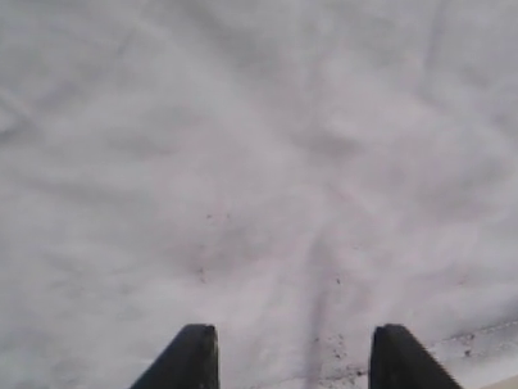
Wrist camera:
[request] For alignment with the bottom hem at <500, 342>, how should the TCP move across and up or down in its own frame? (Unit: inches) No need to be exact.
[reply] Right by 3 in, down by 2 in.
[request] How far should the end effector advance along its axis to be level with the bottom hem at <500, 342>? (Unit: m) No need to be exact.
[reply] About 0.09 m.
